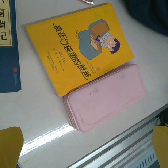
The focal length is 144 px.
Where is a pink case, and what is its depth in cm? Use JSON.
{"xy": [105, 98], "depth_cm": 30.4}
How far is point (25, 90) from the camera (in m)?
0.26
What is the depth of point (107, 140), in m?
0.34
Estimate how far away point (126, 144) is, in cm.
36.4
